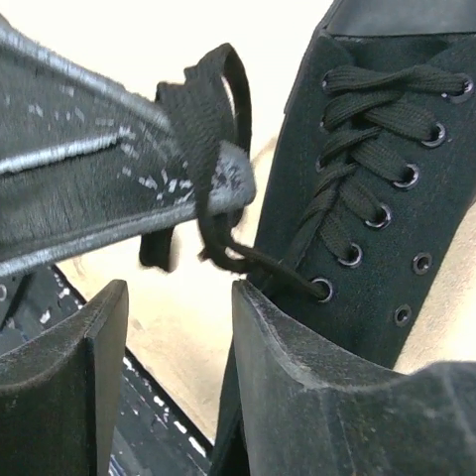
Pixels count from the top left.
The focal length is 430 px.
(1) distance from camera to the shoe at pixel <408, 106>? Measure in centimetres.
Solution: Approximately 14.7 cm.
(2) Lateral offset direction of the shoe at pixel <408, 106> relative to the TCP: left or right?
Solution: Easy: right.
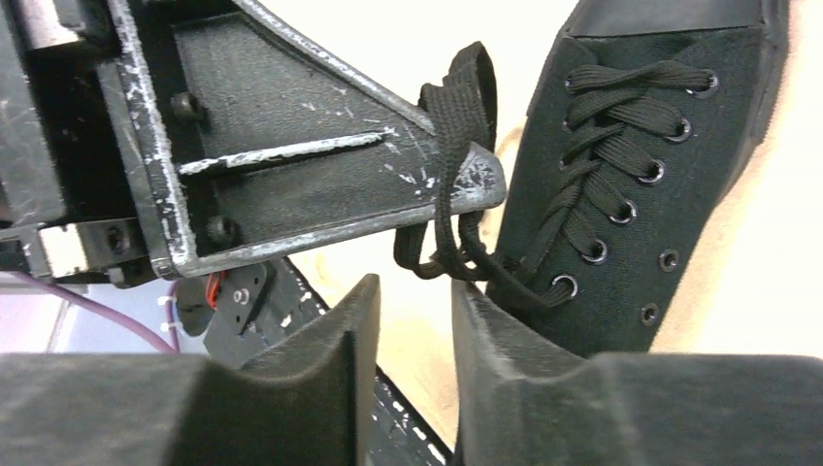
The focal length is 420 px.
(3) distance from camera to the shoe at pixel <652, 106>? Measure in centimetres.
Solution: Approximately 14.3 cm.
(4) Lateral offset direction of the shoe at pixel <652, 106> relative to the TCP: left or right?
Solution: Easy: right.
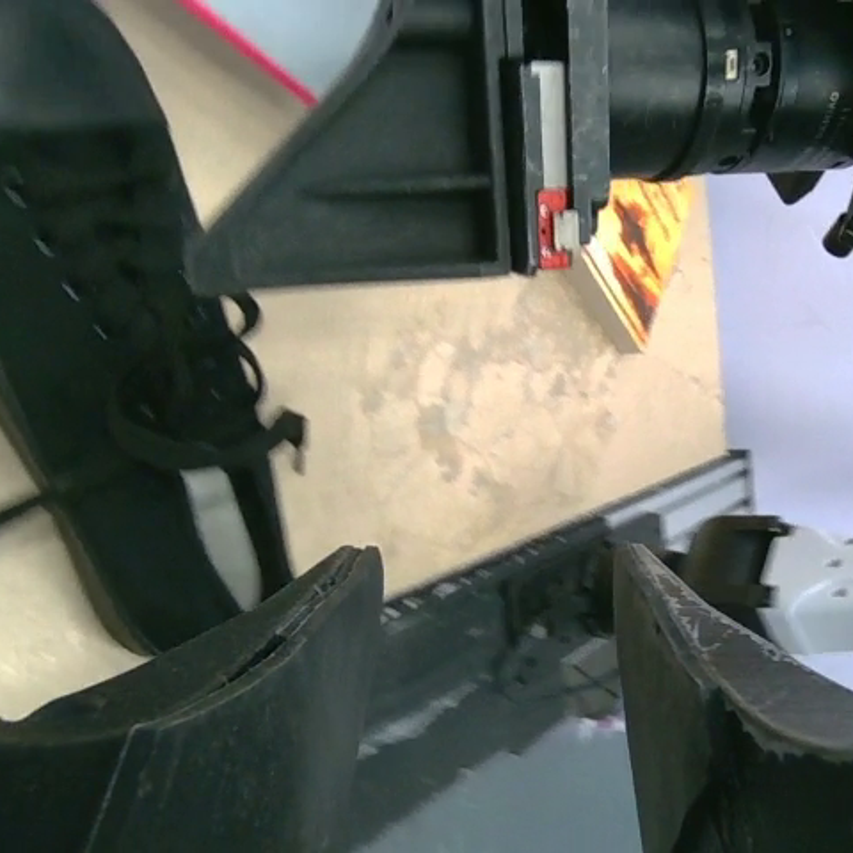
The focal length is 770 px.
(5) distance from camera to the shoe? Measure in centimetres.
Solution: Approximately 23.9 cm.
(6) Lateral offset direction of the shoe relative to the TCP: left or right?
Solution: Easy: left.
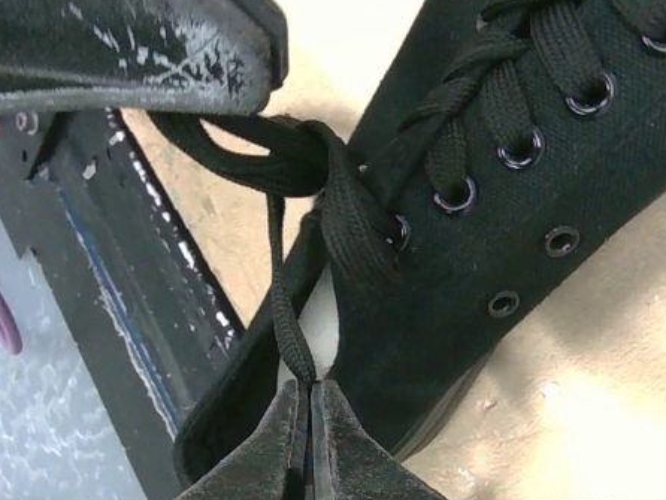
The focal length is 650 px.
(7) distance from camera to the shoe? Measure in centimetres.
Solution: Approximately 11.9 cm.
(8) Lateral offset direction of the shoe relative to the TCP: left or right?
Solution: Easy: right.
